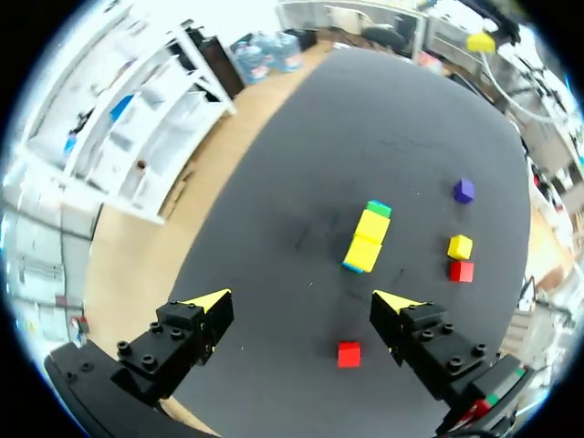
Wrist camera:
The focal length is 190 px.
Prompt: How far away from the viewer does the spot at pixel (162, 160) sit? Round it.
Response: about 123 cm

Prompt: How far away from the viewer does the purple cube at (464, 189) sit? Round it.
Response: about 24 cm

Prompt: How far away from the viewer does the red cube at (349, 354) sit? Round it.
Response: about 22 cm

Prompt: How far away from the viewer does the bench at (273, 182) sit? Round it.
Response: about 34 cm

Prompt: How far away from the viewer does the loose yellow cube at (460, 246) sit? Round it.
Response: about 22 cm

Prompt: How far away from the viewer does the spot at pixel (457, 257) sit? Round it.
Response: about 23 cm

